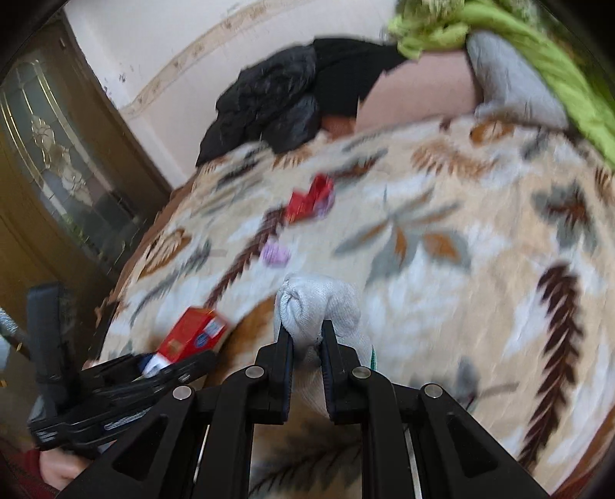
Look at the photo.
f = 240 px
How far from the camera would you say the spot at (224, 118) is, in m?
It's 0.626 m away.

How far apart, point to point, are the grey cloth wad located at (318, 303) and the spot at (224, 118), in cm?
~75.7 cm

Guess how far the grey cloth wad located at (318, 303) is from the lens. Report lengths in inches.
I'd estimate 4.7 in.

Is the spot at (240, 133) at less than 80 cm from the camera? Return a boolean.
True

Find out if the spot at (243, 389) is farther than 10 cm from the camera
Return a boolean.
False

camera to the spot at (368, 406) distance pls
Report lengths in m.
0.060 m.

